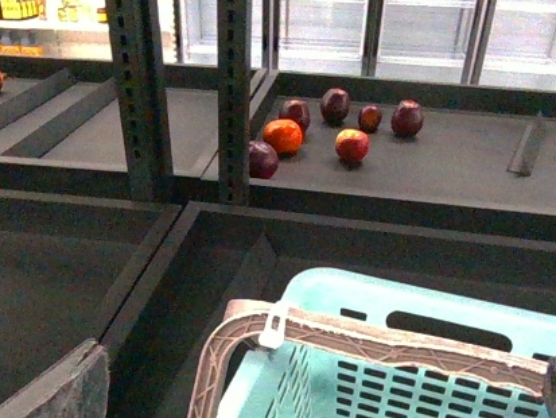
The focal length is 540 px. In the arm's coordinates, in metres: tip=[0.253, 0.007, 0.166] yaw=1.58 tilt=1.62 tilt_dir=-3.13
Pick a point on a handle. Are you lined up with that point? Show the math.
Handle: pixel (384, 341)
Going straight down, the gripper lands: below the picture
Offset right in the picture ≈ 0.047 m
Offset up in the picture ≈ 0.128 m
Picture right, in the arm's axes = (cos(yaw), sin(yaw)) = (cos(1.58), sin(1.58)) = (-0.009, 1.000)
Picture up, in the arm's axes = (-sin(yaw), cos(yaw)) = (-1.000, -0.009)
Move = offset right × picture right + offset up × picture up = 0.047 × (-0.009, 1.000) + 0.128 × (-1.000, -0.009) = (-0.128, 0.046) m
Target = tip + move = (0.253, 0.007) + (-0.128, 0.046) = (0.125, 0.053) m
Length of the move = √((-0.128)² + 0.046²) = 0.136 m
Lined up (within 0.02 m)? 0.136 ≥ 0.02, so no
